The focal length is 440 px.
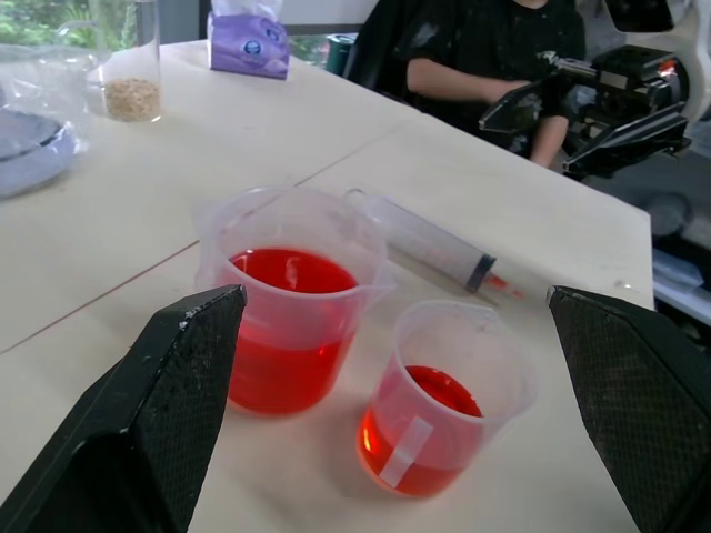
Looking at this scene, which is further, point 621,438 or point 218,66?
point 218,66

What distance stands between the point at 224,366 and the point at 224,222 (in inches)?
6.71

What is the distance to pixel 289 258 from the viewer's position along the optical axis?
0.28 m

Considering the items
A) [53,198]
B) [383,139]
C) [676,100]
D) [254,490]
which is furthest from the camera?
[383,139]

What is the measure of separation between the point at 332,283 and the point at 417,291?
0.12m

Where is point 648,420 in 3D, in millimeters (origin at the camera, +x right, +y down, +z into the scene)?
(45, 24, 67)

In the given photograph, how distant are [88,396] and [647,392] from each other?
0.08 m

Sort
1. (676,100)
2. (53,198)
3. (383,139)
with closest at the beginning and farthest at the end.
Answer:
1. (676,100)
2. (53,198)
3. (383,139)

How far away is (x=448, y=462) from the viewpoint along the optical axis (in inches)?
8.52

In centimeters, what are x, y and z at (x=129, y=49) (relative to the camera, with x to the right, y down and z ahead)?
(-23.5, -22.4, 44.1)

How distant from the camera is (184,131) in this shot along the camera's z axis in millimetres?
490

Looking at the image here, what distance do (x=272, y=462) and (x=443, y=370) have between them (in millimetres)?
112

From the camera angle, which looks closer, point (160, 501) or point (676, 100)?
point (160, 501)

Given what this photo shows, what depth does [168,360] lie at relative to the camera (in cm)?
6.4

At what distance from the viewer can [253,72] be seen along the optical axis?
2.142 feet

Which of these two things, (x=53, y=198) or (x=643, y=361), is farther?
(x=53, y=198)

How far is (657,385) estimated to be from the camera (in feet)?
0.21

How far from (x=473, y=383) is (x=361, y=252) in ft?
0.33

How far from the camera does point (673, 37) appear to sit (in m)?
0.28

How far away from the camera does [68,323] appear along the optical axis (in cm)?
26.8

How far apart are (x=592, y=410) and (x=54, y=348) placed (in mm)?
282

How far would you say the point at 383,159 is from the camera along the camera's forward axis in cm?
55.9

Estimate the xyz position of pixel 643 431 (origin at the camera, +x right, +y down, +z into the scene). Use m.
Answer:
(0.045, 0.026, 0.068)
